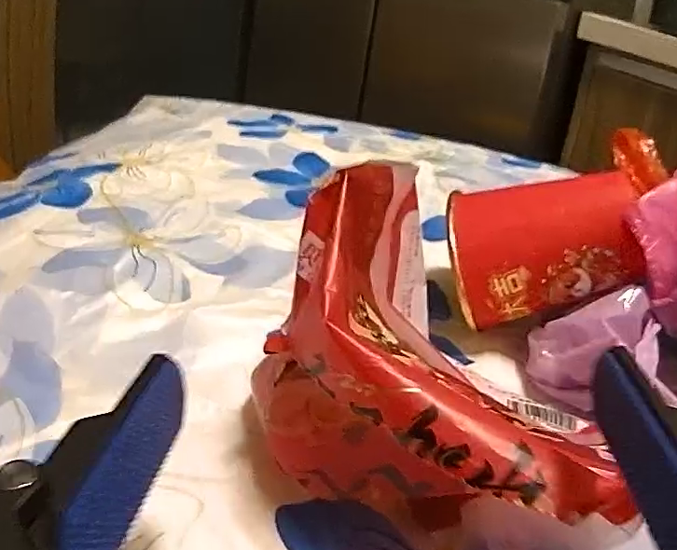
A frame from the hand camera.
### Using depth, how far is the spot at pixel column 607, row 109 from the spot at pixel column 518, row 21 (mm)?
Approximately 242 mm.

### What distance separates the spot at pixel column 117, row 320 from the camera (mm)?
Approximately 225 mm.

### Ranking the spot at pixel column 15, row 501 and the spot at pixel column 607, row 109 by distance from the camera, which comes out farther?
The spot at pixel column 607, row 109.

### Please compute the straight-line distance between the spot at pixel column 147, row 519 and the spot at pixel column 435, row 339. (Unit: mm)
Approximately 151 mm.

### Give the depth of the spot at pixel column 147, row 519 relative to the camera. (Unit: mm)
Approximately 152 mm.

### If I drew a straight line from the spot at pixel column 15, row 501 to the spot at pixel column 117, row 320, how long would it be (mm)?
Approximately 162 mm.

